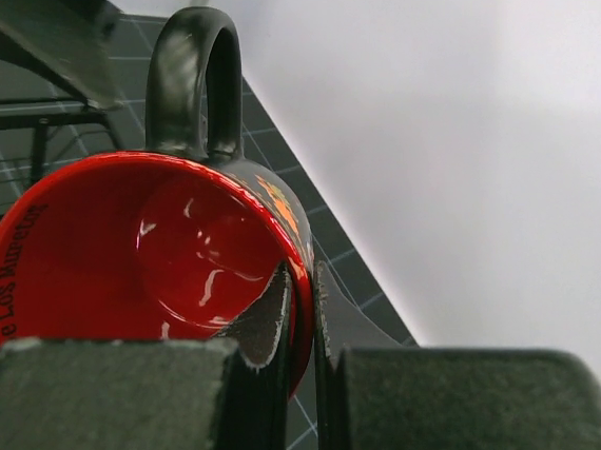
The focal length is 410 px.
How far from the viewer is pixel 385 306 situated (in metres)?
0.83

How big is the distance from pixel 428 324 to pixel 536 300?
213 millimetres

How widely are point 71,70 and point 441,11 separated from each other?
0.64m

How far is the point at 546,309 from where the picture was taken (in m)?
0.65

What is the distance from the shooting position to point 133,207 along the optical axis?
175 millimetres

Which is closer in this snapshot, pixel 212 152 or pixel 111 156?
pixel 111 156

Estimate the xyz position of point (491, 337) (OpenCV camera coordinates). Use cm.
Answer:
(34.4, 20.3, 73.1)

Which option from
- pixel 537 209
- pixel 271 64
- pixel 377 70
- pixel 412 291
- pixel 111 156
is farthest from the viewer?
pixel 271 64

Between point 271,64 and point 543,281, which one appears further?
point 271,64

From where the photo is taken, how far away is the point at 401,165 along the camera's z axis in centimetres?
75.5

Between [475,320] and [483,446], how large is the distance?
79.2 cm

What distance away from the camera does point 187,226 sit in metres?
0.19

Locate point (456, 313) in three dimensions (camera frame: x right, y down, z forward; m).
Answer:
(0.291, 0.166, 0.765)

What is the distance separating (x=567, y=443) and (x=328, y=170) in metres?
0.85

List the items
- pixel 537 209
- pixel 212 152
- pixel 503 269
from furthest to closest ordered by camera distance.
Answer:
pixel 503 269 → pixel 537 209 → pixel 212 152

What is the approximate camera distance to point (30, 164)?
0.59m

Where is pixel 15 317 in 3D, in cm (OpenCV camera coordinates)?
(-9.4, 3.0, 13.7)

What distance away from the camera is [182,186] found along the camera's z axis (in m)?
0.18

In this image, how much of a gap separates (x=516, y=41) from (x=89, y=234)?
634 mm

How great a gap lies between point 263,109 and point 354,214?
321mm

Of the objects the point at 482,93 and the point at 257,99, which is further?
the point at 257,99

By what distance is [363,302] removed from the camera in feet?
2.64

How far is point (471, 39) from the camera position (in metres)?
0.62
